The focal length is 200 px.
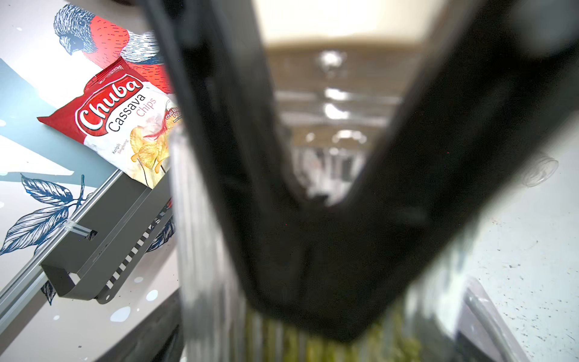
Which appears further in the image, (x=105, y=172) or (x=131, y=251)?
(x=105, y=172)

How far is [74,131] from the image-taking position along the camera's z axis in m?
0.365

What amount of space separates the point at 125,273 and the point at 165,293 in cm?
22.1

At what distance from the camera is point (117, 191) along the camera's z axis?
0.403 m

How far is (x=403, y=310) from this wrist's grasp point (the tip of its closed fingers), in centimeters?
6.5

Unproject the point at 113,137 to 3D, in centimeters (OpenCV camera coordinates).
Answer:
(-32.9, -6.9, 38.2)

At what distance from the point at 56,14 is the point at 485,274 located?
87.6cm

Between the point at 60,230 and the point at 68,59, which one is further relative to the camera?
the point at 68,59

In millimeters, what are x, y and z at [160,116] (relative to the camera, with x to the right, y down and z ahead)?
(-256, -113, 408)

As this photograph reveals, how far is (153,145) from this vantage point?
397mm

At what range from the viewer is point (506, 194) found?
0.365 meters

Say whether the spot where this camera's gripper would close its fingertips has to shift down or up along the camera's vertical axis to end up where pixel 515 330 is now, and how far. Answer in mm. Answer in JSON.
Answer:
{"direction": "down", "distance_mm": 145}

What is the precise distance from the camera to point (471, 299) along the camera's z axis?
123mm

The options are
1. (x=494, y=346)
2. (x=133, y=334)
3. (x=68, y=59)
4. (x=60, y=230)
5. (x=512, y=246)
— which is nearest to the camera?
(x=133, y=334)

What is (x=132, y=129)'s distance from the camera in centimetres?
38.6

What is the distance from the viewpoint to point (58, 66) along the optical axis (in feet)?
1.279

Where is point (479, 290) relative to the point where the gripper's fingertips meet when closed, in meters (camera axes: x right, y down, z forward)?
(0.117, 0.015, 0.029)

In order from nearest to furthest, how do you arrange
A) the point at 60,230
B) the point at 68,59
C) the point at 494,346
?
the point at 494,346, the point at 60,230, the point at 68,59

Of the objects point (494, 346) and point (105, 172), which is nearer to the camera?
point (494, 346)

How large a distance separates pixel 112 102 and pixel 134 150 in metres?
0.092

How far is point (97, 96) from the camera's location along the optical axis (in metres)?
0.379

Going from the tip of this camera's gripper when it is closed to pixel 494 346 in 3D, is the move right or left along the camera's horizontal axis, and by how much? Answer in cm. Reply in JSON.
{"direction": "right", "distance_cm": 11.1}

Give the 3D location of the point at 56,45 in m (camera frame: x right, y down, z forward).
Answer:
(-0.444, -0.236, 0.388)

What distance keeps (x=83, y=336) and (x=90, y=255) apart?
17.1cm

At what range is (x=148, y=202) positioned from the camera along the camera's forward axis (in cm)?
34.0

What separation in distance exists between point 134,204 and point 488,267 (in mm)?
657

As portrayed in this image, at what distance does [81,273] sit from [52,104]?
30.1 centimetres
